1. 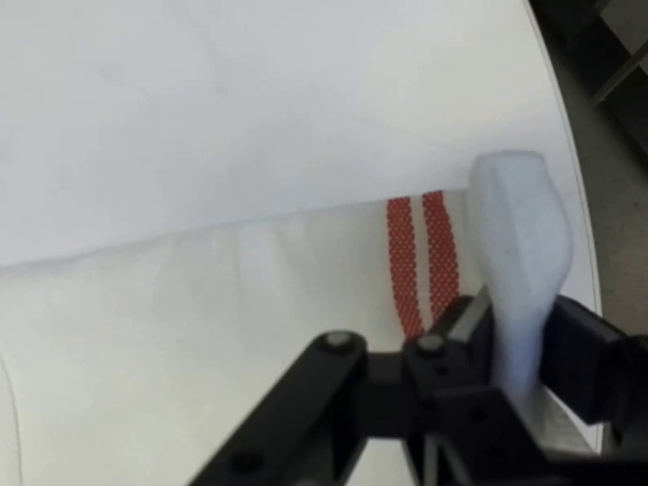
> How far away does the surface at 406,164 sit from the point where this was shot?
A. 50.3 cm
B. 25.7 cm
B
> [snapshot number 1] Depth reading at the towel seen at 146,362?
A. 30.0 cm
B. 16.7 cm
A
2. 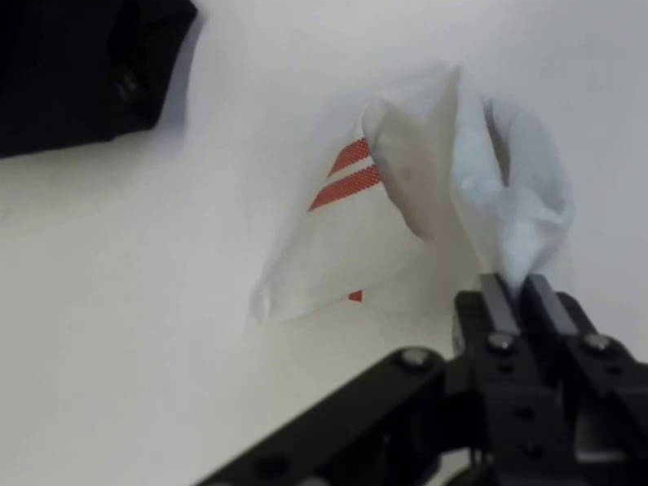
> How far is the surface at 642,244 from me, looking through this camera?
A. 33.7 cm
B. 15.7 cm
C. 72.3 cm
A
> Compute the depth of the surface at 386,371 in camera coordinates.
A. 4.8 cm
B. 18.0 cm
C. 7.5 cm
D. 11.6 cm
D
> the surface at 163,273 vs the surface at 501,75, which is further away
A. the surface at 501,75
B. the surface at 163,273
B
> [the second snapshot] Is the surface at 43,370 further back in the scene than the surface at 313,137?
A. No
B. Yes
B
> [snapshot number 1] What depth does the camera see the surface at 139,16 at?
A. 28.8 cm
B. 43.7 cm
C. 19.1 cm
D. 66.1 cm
A
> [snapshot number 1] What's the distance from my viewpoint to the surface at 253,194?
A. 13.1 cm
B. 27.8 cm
B
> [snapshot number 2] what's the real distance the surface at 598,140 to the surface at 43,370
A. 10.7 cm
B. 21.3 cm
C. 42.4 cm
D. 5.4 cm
C
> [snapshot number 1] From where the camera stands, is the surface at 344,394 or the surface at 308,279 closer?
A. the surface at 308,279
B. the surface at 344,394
B
